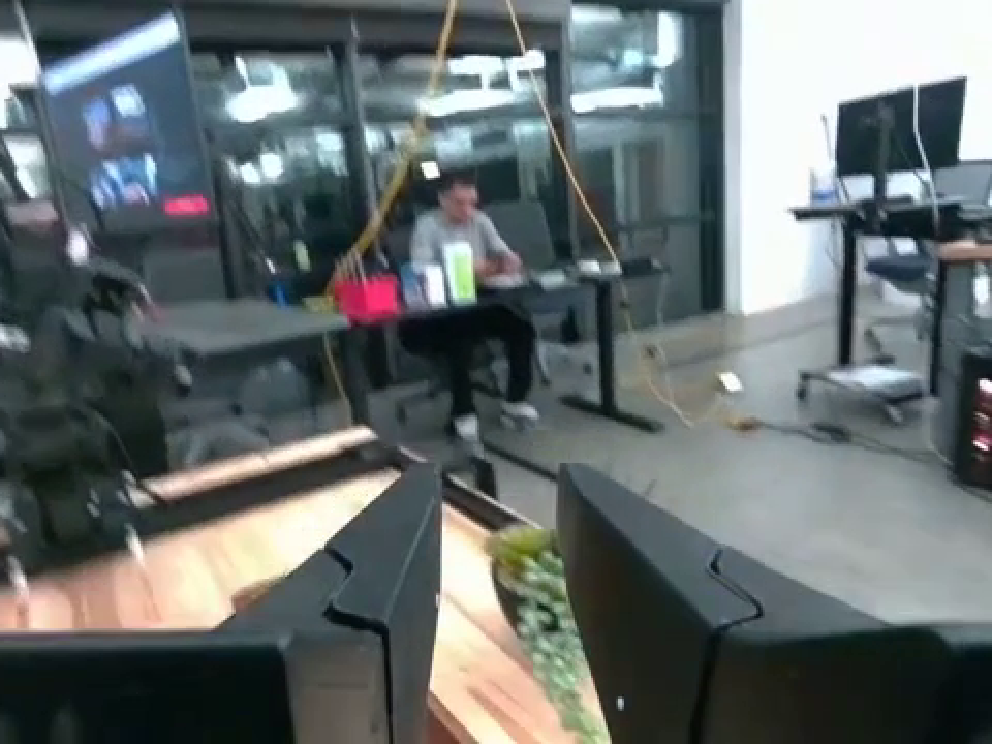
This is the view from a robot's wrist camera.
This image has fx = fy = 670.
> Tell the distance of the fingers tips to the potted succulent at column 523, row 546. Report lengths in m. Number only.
0.391
